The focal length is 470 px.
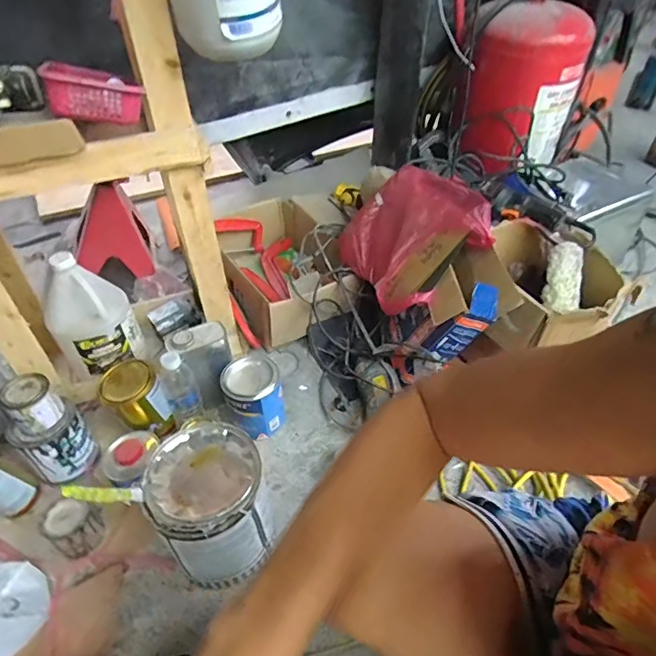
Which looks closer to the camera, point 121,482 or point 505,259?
point 121,482

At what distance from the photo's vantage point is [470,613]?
1.347 ft

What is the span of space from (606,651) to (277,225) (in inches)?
46.44

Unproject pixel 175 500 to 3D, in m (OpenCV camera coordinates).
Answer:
(-0.197, 0.224, 0.625)

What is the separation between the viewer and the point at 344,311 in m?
1.052

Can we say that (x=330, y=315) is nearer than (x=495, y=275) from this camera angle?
No

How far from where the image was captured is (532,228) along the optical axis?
982 mm

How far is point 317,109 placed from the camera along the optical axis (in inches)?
46.85

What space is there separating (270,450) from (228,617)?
25.94 inches

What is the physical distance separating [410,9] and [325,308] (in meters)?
0.715

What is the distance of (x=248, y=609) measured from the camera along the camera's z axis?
27.0 centimetres

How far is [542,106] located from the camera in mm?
1109

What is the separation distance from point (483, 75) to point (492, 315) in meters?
0.665

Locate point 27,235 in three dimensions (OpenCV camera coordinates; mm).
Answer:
(-880, -272, 1426)

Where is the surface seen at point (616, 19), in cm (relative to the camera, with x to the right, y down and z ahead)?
(93.6, -100.2, 149.3)

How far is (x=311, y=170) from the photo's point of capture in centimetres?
153.0

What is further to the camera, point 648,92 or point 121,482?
point 648,92

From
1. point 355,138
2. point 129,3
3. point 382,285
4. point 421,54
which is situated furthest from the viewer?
point 355,138

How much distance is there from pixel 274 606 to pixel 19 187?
681 millimetres

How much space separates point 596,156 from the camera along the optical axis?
4.931 ft

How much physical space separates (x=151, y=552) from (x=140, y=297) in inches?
24.32

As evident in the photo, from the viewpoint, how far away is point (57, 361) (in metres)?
1.005

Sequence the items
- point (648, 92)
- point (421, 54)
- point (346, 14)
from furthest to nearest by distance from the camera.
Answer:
1. point (648, 92)
2. point (421, 54)
3. point (346, 14)
